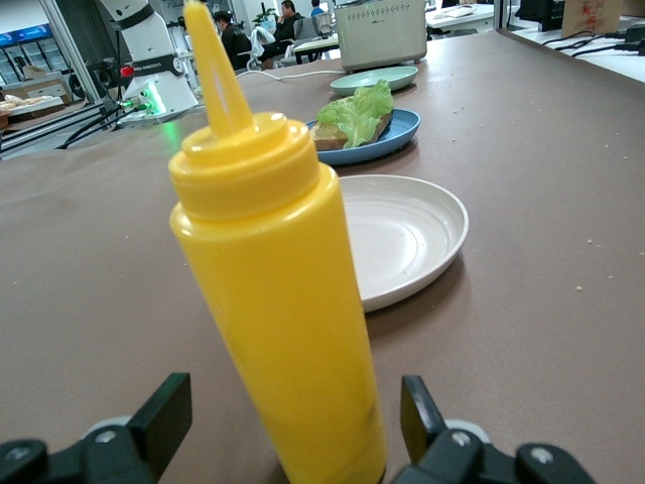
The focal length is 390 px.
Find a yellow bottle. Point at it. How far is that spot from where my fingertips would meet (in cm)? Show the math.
Where the fingertips would meet: pixel (299, 385), depth: about 16.4 cm
Yellow bottle: pixel (258, 224), depth: about 9.1 cm
Ahead = object depth - fingertip depth = 9.1 - 16.4 = -7.3 cm
Right of the fingertips: about -0.5 cm
Down from the fingertips: about -6.4 cm
Straight-line distance = sqrt(ahead^2 + right^2 + down^2) = sqrt((-7.3)^2 + (-0.5)^2 + (-6.4)^2) = 9.7 cm
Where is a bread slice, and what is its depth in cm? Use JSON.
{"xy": [328, 136], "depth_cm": 54.4}
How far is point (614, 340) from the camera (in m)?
0.21
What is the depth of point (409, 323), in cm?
24.4
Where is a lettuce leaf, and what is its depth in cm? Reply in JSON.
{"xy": [357, 115], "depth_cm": 54.3}
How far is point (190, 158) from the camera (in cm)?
9.3
